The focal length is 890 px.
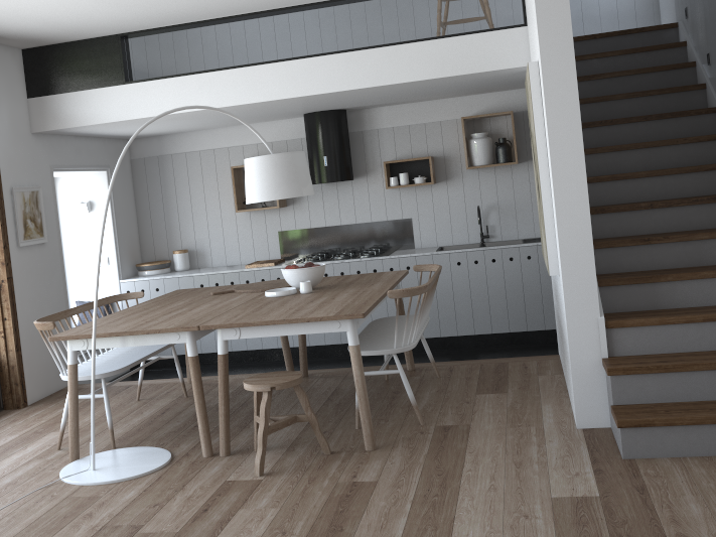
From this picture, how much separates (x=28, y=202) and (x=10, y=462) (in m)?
2.49

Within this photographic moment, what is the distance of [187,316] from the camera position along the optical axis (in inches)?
212

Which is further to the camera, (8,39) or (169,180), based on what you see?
(169,180)

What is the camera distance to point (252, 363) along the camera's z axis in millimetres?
8433

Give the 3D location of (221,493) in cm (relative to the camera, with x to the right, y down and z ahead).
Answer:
(-67, 110, 442)

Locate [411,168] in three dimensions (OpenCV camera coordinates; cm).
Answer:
(51, -96, 857)

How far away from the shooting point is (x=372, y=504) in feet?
13.4

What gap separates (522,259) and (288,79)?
2677mm

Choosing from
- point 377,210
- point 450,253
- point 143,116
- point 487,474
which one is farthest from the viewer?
point 377,210

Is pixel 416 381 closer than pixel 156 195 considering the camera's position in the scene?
Yes

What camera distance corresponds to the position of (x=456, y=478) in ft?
14.2

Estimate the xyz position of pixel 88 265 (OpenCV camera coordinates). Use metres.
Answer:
(-2.66, -0.03, 8.66)

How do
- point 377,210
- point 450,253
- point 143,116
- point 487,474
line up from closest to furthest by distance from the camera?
point 487,474, point 143,116, point 450,253, point 377,210

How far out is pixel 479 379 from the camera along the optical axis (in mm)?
6277

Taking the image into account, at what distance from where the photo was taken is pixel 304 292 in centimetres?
590

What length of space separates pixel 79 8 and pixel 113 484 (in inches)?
127

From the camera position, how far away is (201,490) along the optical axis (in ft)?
14.7

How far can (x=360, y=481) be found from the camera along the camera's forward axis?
14.5 ft

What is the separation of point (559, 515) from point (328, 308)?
183 centimetres

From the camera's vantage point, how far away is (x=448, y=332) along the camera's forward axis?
812 centimetres

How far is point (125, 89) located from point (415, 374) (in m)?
3.21

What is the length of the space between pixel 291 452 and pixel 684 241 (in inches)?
100

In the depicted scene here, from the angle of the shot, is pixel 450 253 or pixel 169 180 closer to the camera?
pixel 450 253
